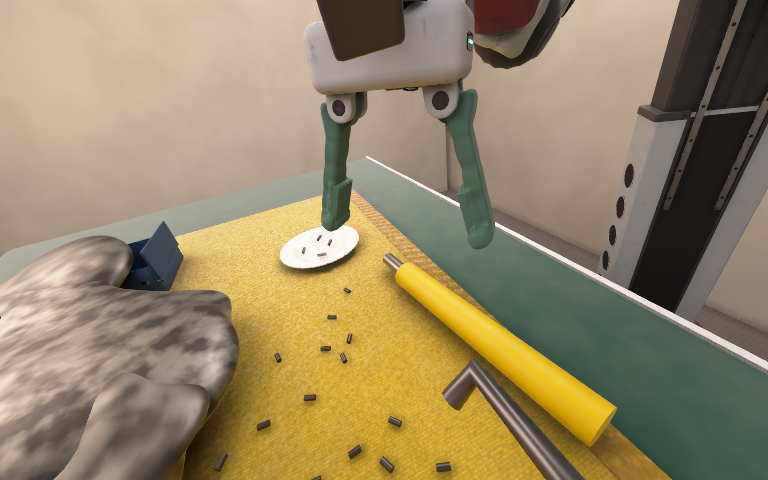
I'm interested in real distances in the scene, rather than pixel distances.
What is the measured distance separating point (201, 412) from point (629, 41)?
1.714m

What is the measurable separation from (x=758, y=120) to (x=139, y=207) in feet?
8.271

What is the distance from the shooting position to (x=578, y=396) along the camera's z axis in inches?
8.22

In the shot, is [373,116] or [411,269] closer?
[411,269]

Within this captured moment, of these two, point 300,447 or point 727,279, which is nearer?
point 300,447

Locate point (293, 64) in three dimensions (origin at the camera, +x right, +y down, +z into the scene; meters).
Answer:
(-0.567, -1.099, 1.729)

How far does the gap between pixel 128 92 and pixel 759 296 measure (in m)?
2.970

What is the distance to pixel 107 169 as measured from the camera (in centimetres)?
159.5

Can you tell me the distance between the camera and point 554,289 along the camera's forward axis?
369 mm

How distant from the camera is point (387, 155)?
222.9 cm

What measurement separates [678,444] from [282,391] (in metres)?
0.344

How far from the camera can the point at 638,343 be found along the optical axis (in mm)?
289

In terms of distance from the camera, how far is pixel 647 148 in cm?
56.6

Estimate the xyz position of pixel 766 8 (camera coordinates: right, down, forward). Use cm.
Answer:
(58.9, -35.7, 42.5)

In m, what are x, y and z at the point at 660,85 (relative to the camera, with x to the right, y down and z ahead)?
(0.552, -0.309, 0.551)

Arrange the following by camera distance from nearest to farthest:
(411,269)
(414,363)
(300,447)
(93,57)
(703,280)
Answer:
1. (300,447)
2. (414,363)
3. (411,269)
4. (703,280)
5. (93,57)

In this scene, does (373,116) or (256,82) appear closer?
(256,82)

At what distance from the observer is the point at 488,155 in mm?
2037

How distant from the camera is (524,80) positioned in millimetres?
1580

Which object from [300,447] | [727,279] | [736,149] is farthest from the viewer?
[727,279]

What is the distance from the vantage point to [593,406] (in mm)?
201

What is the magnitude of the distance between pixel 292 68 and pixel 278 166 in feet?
2.040

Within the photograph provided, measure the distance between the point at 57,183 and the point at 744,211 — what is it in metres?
2.743
